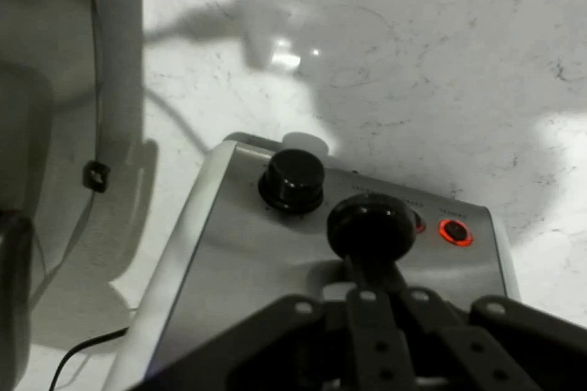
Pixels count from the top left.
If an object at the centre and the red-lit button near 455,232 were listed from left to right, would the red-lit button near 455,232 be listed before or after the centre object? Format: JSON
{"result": "after"}
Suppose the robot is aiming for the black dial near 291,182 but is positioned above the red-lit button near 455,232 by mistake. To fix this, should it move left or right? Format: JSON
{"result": "left"}
